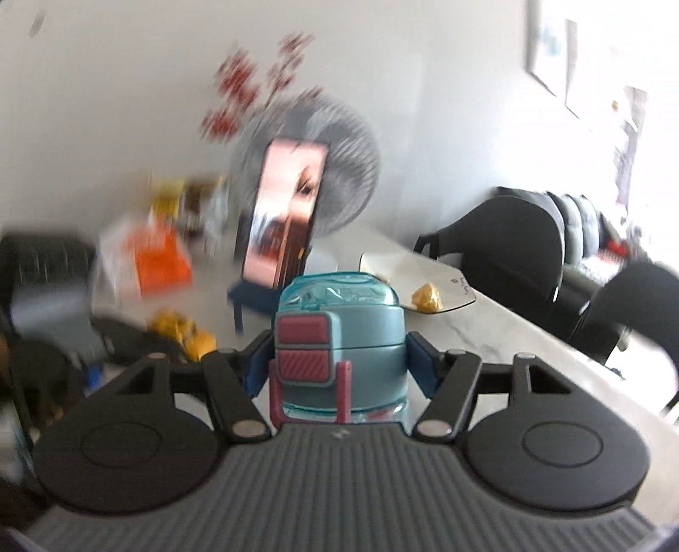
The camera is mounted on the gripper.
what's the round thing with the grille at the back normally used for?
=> It's a fan, used to blow air and cool people or a room.
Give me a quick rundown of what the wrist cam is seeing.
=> The view is of a light-coloured table in a bright room, with a teal bottle with pink parts between the gripper fingers. Behind it are a propped-up phone, a round fan, a white plate with a small golden item on it, and some blurry clutter on the left. Dark chairs stand along the right side of the table.
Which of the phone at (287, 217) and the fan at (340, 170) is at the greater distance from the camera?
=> The fan
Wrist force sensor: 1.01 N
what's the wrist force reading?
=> 1.01 N
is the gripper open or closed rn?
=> It's partly open, with its fingers on either side of a bottle.
